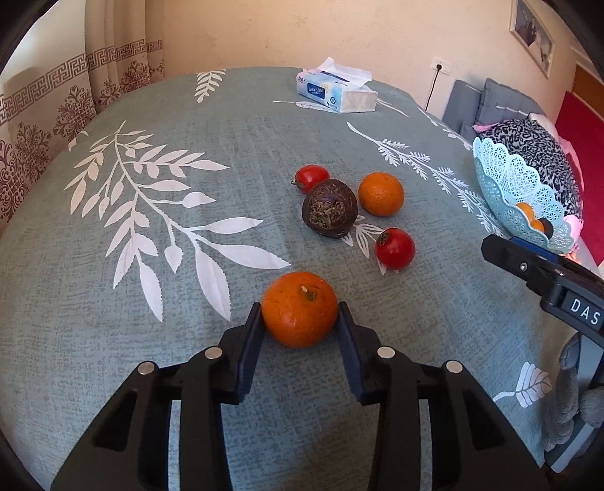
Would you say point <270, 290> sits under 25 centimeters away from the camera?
yes
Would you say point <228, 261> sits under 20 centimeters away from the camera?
yes
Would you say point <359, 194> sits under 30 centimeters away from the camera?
yes
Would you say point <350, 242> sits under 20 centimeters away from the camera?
yes
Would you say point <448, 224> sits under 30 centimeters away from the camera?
yes
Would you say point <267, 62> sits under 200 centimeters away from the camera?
yes
